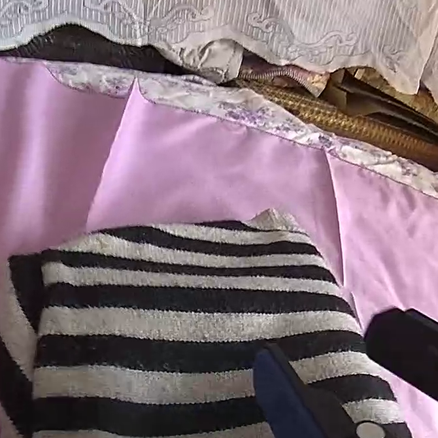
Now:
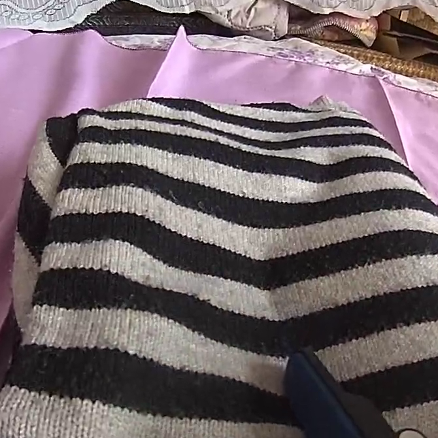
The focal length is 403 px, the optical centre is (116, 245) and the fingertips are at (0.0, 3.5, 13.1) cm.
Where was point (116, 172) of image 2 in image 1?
[87, 348]
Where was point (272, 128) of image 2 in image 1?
[226, 252]
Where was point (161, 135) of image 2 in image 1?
[124, 289]
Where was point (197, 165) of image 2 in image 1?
[160, 319]
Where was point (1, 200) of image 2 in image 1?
out of view
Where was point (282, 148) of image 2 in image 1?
[238, 275]
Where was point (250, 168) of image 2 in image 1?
[211, 309]
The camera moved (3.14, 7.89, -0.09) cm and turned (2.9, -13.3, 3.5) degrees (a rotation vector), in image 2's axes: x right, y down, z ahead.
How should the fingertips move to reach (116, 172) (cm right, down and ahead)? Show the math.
Match in image 1: (87, 348)
Lens distortion: small
Without the rotation = (87, 348) rotated by (-2.9, 13.3, -3.5) degrees = (189, 370)
Shift in y = 370 - 172 = 198 px
Pixels from centre = 370 - 245 = 125 px
Depth = (focal length * move down - pixels from centre * move ahead) / shift = (403 * 7.89 - 125 * (-0.09)) / 198 = (3179.67 - (-11.25)) / 198 = 3190.92 / 198 = 16.1 cm
Right of the camera = (x - centre x) * depth / focal length = (116 - 116) * 16.1 / 403 = 0.0 cm
Down from the camera = (y - centre y) * depth / focal length = (172 - 245) * 16.1 / 403 = -2.9 cm
From the fingertips = (right, down, depth) - fingertips = (0.0, -2.9, 16.1) - (0.0, 3.5, 13.1) = (0.0, -6.4, 3.0) cm
Would closing now pinch that exact spot? no
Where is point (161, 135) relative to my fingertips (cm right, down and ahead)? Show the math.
Match in image 1: (124, 289)
Lens distortion: small
Without the rotation = (124, 289) rotated by (-2.9, 13.3, -3.5) degrees = (224, 308)
Shift in y = 308 - 135 = 173 px
Pixels from centre = 308 - 245 = 63 px
Depth = (focal length * move down - pixels from centre * move ahead) / shift = (403 * 7.89 - 63 * (-0.09)) / 173 = (3179.67 - (-5.67)) / 173 = 3185.34 / 173 = 18.4 cm
Right of the camera ≈ 2.1 cm
Down from the camera ≈ -5.2 cm
From the fingertips = (right, down, depth) - fingertips = (2.1, -5.2, 18.4) - (0.0, 3.5, 13.1) = (2.1, -8.7, 5.3) cm
Would closing now pinch that exact spot? no
